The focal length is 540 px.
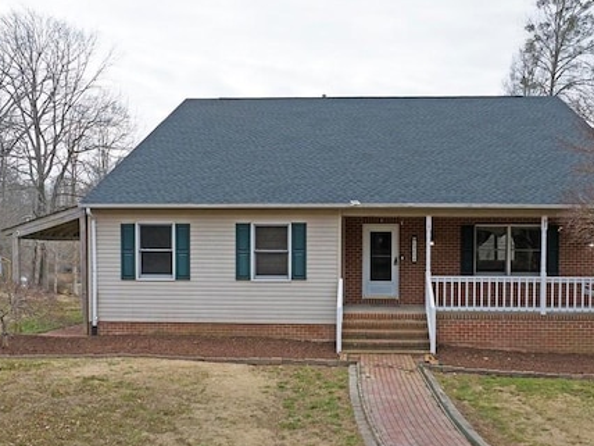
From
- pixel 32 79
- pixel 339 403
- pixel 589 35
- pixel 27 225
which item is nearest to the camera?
pixel 339 403

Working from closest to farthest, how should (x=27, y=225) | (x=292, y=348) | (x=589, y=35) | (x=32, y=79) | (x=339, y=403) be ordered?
(x=339, y=403)
(x=292, y=348)
(x=27, y=225)
(x=589, y=35)
(x=32, y=79)

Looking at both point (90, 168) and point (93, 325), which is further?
point (90, 168)

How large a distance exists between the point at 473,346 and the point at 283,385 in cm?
477

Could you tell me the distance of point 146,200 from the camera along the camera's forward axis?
12.5m

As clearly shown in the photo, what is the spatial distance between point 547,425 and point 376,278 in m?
7.16

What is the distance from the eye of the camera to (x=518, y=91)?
90.9ft

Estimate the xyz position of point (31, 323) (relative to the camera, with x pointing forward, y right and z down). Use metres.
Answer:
(15.51, -7.37, 2.81)

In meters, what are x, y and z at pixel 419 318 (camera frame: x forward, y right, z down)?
(11.60, 2.69, 2.10)

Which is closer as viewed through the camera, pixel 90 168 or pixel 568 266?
pixel 568 266

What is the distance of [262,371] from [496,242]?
7.08 meters

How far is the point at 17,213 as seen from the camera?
120ft

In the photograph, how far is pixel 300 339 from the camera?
40.1 feet

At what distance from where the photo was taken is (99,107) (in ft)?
112

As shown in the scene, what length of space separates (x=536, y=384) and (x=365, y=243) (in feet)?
19.3

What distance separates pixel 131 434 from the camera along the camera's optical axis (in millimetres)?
6275

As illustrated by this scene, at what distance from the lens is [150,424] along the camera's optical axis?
6622mm

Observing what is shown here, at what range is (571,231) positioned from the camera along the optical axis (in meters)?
12.5

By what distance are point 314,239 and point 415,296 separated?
3.15m

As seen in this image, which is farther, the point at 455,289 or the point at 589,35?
the point at 589,35

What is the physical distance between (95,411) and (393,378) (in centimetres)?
468

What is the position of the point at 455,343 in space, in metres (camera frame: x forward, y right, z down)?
(11.24, 3.40, 2.58)

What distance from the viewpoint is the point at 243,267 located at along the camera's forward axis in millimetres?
12472
